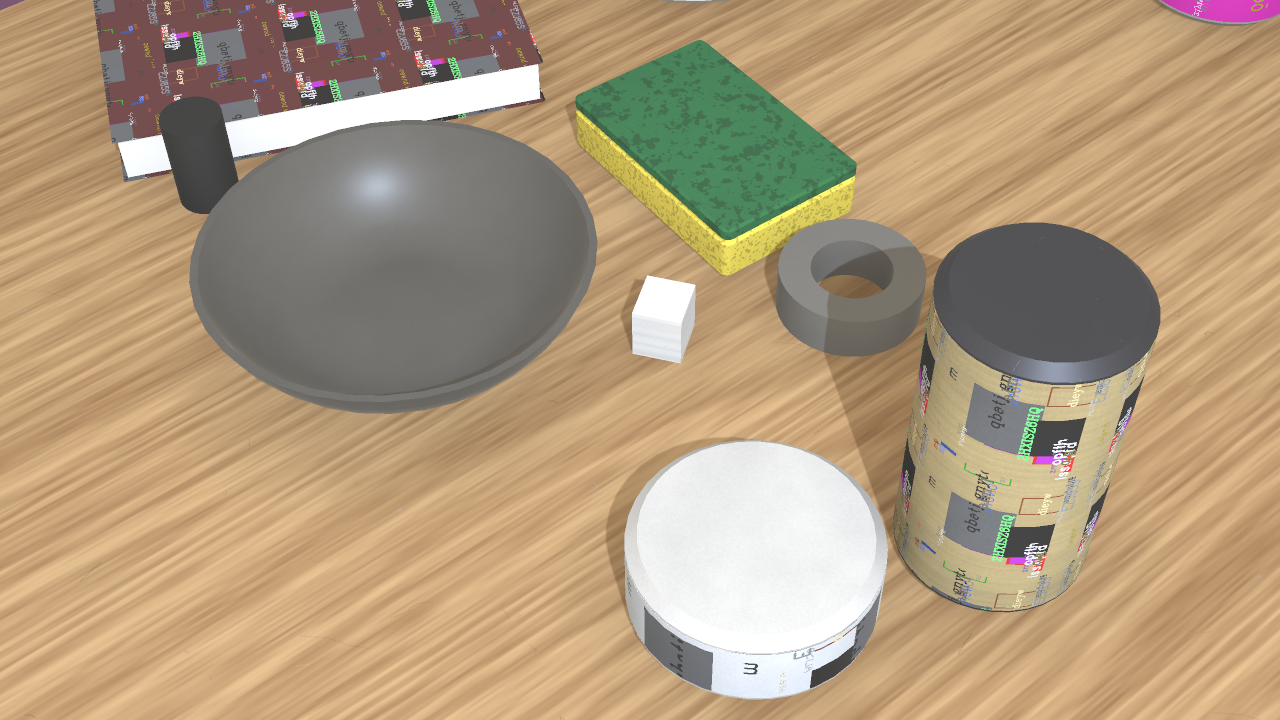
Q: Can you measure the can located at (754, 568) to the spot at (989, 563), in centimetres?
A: Going straight from the can located at (754, 568) to the spot at (989, 563) covers 7.6 cm.
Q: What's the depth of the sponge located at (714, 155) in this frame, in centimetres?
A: From the lens, the sponge located at (714, 155) is about 67.8 cm away.
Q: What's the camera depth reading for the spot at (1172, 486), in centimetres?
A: Measured from the camera, the spot at (1172, 486) is 59.5 cm away.
